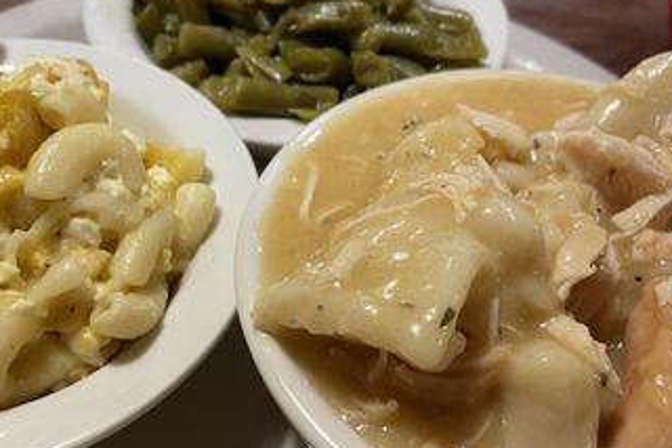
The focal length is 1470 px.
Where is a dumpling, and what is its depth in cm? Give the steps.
Location: (412, 253)
Opposite edges: (313, 333), (494, 181)
Apparent size = sqrt((494 - 313)^2 + (333 - 181)^2) = 236 px
Actual size: about 4.9 cm
Depth = focal length * actual size / apparent size = 1470 * 4.9 / 236 = 30.5 cm
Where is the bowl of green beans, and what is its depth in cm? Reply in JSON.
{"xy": [292, 3], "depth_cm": 44.0}
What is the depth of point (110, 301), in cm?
34.1
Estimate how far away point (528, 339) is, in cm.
30.7
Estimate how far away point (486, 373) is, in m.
0.304
